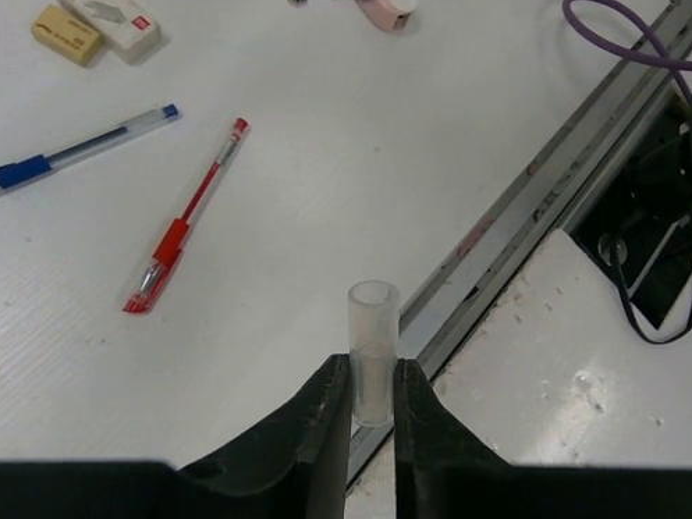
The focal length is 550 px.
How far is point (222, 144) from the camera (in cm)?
36.3
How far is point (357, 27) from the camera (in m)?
0.42
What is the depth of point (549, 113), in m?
0.47
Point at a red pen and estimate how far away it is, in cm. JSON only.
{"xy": [166, 256], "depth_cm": 33.2}
